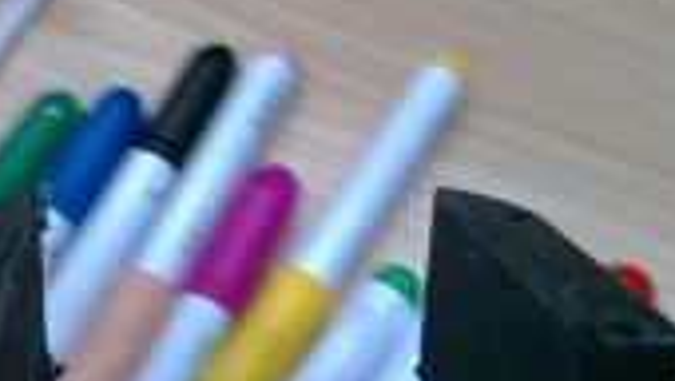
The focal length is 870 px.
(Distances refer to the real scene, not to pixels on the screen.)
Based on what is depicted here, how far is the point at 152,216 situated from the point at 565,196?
11.8 centimetres

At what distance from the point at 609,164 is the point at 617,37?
5.2 cm

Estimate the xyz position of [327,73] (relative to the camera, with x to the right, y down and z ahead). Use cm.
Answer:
(-0.4, -3.7, 27.7)

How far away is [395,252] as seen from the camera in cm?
24.5

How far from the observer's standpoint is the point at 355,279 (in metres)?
0.237

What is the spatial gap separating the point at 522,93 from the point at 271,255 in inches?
3.97

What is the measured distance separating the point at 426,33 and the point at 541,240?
8.12 inches

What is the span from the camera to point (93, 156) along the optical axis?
0.755 ft

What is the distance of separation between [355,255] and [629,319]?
0.511 ft

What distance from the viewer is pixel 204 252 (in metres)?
0.222

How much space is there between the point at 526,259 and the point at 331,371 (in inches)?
5.07

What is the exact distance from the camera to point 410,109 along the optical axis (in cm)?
25.6

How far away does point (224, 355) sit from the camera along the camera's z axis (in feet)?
0.681

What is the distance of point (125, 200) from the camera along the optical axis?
0.226 meters

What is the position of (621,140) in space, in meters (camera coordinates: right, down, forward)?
(0.082, -0.015, 0.277)

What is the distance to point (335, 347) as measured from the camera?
0.698 feet

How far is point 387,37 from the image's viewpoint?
0.287 metres

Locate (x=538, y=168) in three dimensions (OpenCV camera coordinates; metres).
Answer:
(0.056, -0.006, 0.267)
